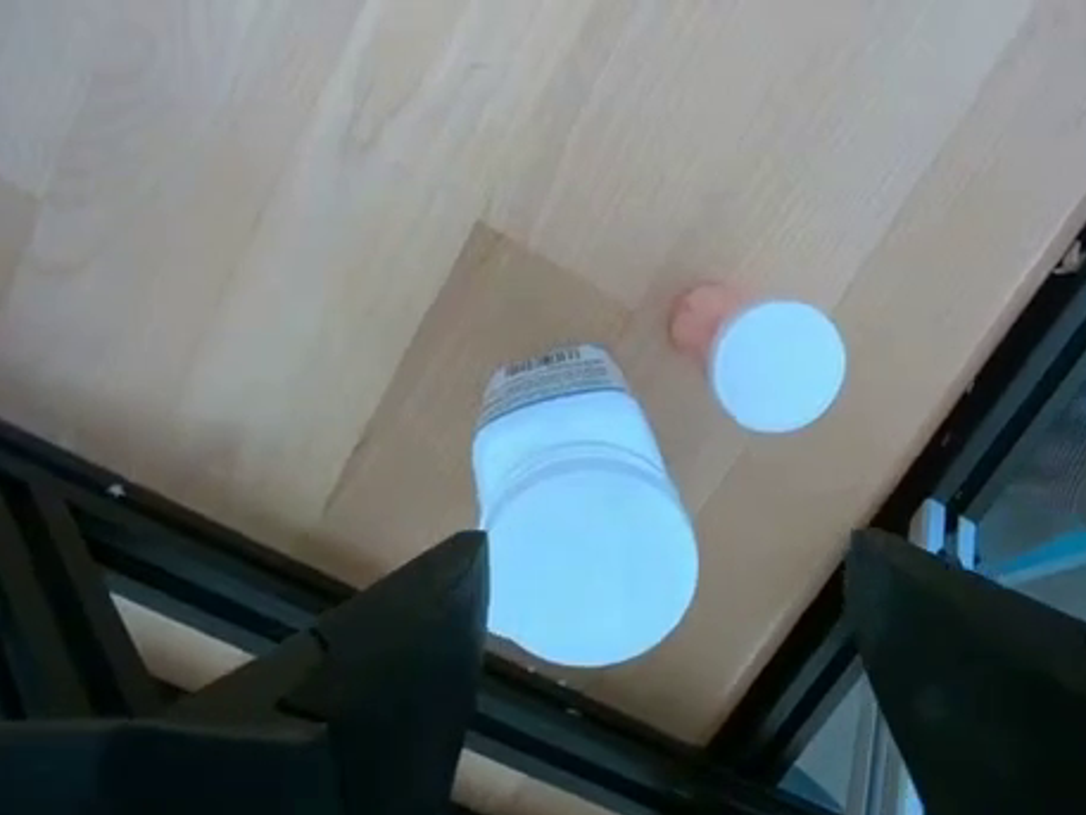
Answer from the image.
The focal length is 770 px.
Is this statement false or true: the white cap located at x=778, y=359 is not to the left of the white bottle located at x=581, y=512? true
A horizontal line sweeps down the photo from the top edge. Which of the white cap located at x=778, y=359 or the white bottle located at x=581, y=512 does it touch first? the white cap
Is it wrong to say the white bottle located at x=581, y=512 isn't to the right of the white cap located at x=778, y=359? no
